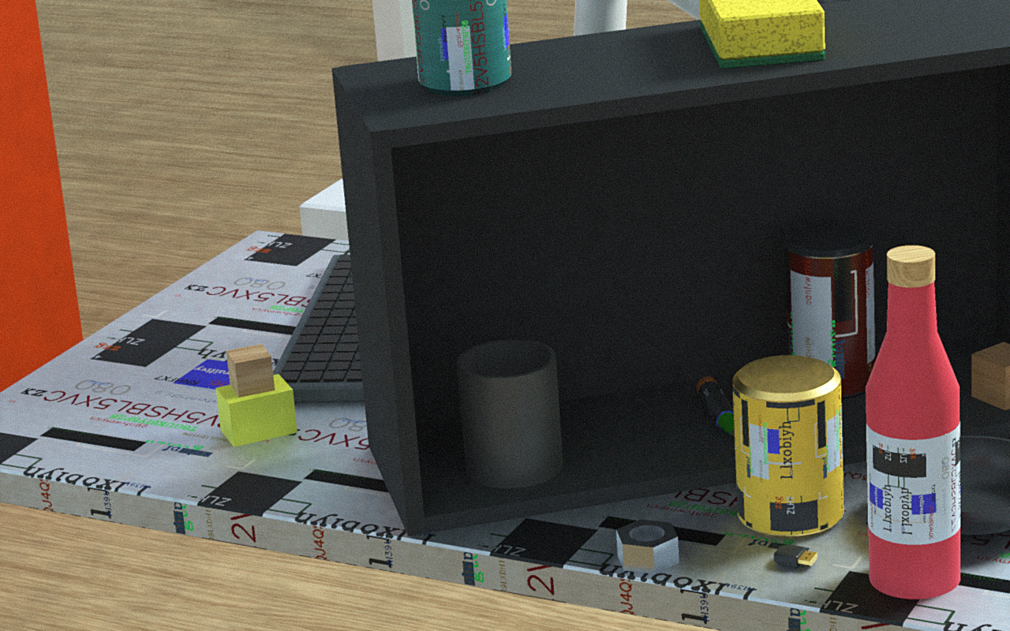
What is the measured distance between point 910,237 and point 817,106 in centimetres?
13.8

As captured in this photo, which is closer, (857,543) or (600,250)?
(857,543)

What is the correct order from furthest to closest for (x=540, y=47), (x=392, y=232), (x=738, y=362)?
(x=738, y=362), (x=540, y=47), (x=392, y=232)

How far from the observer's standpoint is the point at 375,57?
5.209 metres

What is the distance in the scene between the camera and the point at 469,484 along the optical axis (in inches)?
73.82

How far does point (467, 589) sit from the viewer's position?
3064 millimetres

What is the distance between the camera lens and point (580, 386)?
2.002 metres

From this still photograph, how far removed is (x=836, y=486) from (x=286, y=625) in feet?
4.401

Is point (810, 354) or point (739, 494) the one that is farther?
point (810, 354)

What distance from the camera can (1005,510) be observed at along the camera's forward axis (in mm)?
1733

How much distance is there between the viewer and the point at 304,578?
3119 mm

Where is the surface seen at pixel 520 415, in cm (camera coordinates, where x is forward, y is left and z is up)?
(184.4, -1.1, -7.1)

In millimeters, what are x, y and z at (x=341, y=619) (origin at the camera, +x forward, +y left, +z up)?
(3017, 191, -355)

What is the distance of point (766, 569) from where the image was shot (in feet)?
5.736

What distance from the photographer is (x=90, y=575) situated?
3.167 metres

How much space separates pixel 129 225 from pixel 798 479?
2742 millimetres

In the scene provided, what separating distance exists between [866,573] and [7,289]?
78.61 inches
